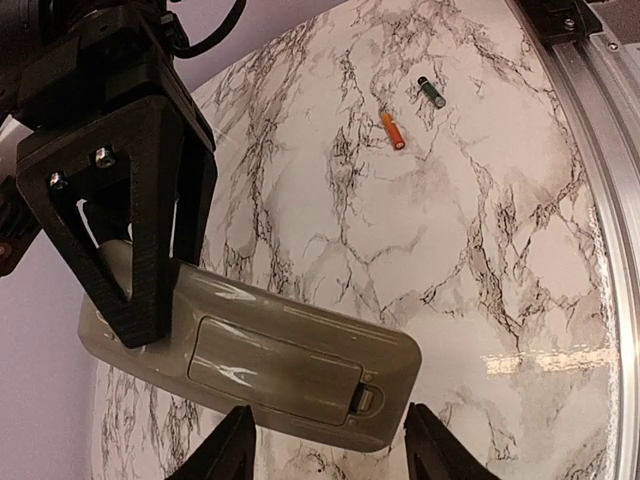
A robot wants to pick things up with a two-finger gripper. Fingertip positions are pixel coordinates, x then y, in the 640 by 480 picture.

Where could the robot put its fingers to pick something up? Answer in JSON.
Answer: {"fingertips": [[379, 140], [408, 124]]}

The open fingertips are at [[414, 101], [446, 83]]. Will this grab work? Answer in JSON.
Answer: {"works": true}

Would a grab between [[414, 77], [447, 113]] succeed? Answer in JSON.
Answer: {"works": true}

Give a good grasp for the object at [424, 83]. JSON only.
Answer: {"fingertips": [[417, 101], [444, 84]]}

